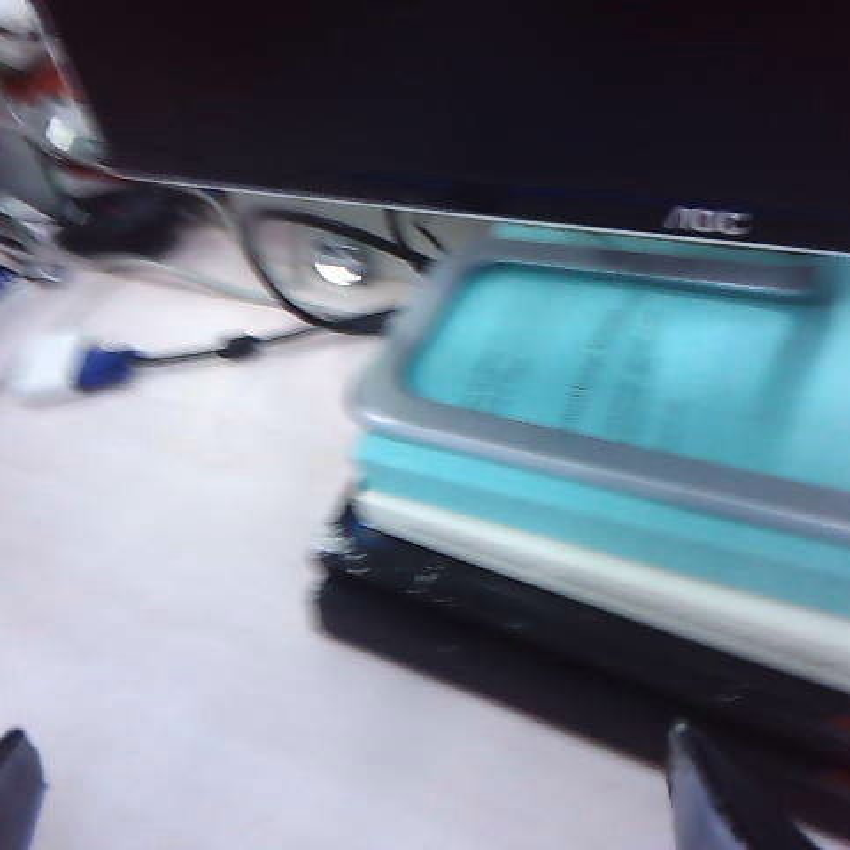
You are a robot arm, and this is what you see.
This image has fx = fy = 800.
**Question:** Straight-line distance, gripper fingertips to the books seen at 687,463? In millimetres, please. Use a full sentence.
**Answer:** The books seen at 687,463 is located 236 mm from the end effector's fingertips.

